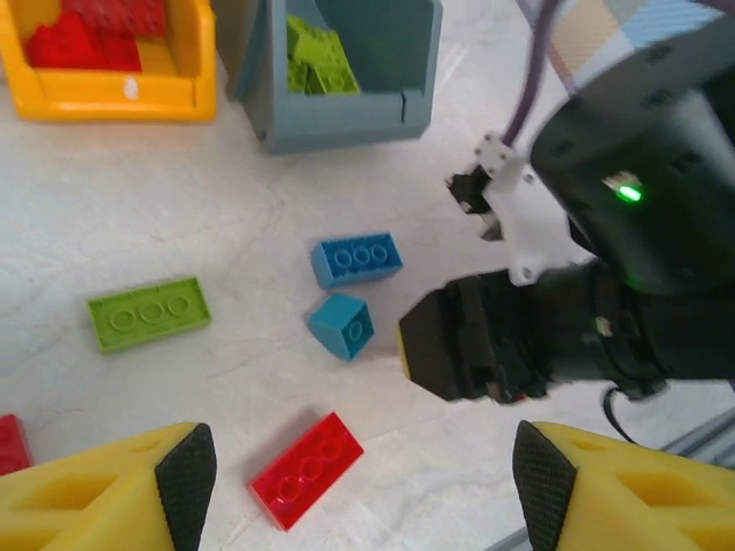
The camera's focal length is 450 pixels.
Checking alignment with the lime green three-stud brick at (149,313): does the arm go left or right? left
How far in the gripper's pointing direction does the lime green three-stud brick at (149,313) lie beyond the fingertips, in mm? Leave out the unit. 165
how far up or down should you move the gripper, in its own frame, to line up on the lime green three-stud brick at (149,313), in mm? down by 66
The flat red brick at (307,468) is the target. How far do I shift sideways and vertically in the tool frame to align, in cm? left by 3.2, down by 14.2
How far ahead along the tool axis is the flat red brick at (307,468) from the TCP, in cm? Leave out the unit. 11.7
